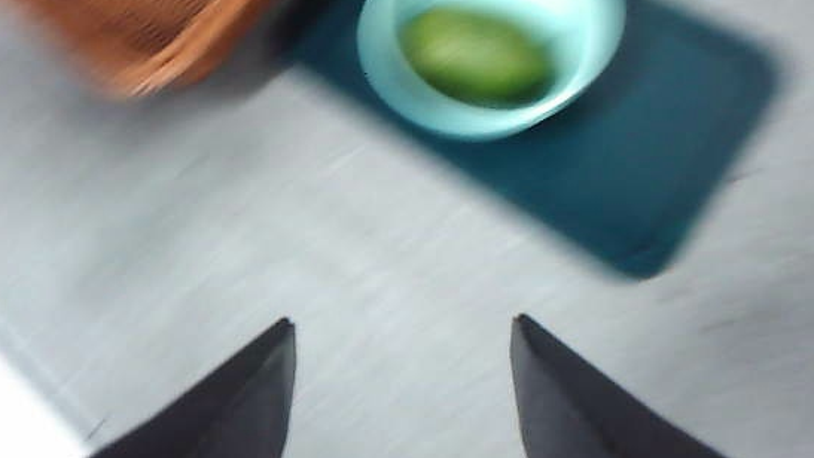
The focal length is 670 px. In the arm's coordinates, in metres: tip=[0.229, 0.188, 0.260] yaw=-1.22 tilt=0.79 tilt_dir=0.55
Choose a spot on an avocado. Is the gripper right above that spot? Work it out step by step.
Avocado: pixel (476, 55)
Spot straight below the gripper: (489, 418)
Gap right in the image ≈ 0.005 m
Gap up in the image ≈ 0.173 m
Image right, in the arm's axes = (cos(yaw), sin(yaw)) = (cos(-1.22), sin(-1.22)) = (0.344, -0.939)
Image up, in the arm's axes = (-sin(yaw), cos(yaw)) = (0.939, 0.344)
Move = gap right × image right + gap up × image up = 0.005 × (0.344, -0.939) + 0.173 × (0.939, 0.344) = (0.164, 0.055) m
New position = tip + move = (0.229, 0.188) + (0.164, 0.055) = (0.393, 0.243) m
Length of the move = √(0.164² + 0.055²) = 0.173 m
Lined up (within 0.02 m)? 0.173 ≥ 0.02, so no
